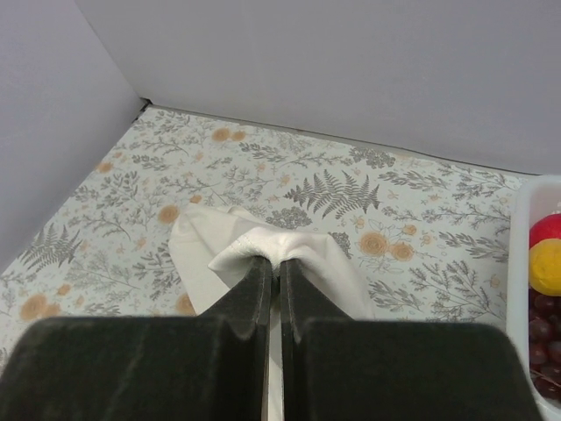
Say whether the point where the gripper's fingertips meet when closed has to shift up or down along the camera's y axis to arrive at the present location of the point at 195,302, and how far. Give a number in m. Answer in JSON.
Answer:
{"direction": "down", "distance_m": 0.111}

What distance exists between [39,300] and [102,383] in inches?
26.73

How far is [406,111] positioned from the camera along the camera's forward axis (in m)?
0.549

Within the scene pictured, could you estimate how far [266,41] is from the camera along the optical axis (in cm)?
55.8

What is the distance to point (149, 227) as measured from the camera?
608mm

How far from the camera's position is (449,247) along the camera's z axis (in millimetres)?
479

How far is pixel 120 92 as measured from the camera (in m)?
0.805

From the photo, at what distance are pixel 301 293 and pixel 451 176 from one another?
1.727ft

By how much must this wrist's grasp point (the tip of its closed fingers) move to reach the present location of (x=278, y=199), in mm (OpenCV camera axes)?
(-3, -44, 436)

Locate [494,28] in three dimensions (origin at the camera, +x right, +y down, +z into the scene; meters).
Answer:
(0.254, -0.220, 0.404)

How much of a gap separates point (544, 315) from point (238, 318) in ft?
1.335

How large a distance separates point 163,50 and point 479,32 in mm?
553

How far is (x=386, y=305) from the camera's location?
0.453 m

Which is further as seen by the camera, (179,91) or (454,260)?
(179,91)

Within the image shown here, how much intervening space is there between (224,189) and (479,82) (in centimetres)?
42.5

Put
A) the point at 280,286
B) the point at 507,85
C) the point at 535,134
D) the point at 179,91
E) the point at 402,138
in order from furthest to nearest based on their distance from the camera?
the point at 179,91, the point at 402,138, the point at 535,134, the point at 507,85, the point at 280,286

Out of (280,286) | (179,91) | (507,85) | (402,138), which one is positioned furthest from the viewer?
(179,91)

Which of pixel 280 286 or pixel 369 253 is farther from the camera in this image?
pixel 369 253

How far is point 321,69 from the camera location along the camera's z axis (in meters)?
0.555

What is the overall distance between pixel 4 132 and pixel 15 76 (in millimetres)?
102

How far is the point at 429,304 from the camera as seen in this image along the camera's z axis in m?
0.443

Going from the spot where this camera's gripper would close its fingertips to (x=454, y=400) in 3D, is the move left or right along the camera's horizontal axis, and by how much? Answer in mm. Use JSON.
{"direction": "right", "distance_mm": 16}

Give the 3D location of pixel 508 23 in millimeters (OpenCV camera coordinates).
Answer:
(264, -221, 394)

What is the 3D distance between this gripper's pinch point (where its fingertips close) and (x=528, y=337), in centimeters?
29.8

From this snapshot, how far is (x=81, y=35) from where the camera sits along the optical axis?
0.692 metres

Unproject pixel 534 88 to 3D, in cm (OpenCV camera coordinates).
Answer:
(32.6, -16.2, 43.8)
